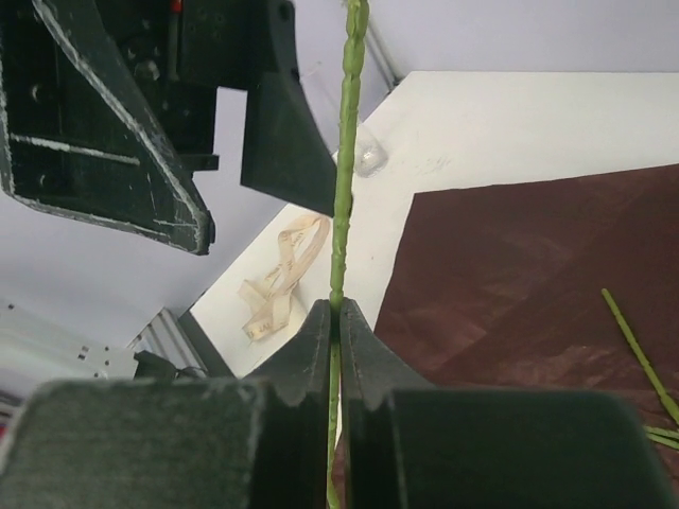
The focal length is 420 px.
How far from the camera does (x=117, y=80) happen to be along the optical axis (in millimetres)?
133

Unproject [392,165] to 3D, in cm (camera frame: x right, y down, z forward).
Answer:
(9.3, -17.1, 75.2)

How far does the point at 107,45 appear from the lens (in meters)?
0.14

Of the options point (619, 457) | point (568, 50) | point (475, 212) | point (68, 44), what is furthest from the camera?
point (568, 50)

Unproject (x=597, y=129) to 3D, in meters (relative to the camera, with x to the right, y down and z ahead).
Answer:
(0.352, -0.178, 0.560)

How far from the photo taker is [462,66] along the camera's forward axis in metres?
0.82

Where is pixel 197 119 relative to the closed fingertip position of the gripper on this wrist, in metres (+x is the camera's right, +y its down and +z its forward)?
(-0.076, -0.094, 0.074)

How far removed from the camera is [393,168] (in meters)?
0.75

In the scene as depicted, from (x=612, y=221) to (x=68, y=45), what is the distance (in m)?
0.52

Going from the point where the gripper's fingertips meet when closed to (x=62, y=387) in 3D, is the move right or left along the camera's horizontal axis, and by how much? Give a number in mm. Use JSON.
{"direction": "left", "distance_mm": 22}

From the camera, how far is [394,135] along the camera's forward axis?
31.89 inches

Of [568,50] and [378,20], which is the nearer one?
[568,50]

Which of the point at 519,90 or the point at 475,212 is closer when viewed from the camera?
the point at 475,212

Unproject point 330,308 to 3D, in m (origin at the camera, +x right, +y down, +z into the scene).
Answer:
(-0.003, 0.015, 0.134)

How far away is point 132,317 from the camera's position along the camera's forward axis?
834mm

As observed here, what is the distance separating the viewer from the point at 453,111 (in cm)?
75.7

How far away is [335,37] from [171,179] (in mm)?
872

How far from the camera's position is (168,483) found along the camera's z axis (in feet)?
0.10

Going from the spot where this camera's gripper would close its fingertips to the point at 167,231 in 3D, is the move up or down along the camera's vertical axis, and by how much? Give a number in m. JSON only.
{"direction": "up", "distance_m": 0.027}

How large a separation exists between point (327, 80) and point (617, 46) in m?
0.54

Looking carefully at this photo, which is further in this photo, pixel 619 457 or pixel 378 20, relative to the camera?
pixel 378 20

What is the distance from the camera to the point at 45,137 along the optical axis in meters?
0.15

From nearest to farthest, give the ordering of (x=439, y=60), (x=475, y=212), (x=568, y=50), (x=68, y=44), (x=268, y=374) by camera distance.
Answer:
(x=268, y=374) < (x=68, y=44) < (x=475, y=212) < (x=568, y=50) < (x=439, y=60)

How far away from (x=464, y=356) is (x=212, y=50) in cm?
38.8

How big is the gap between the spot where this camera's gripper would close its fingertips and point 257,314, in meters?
0.54

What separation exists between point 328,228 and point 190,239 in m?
0.60

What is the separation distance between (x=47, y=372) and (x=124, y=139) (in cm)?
43.6
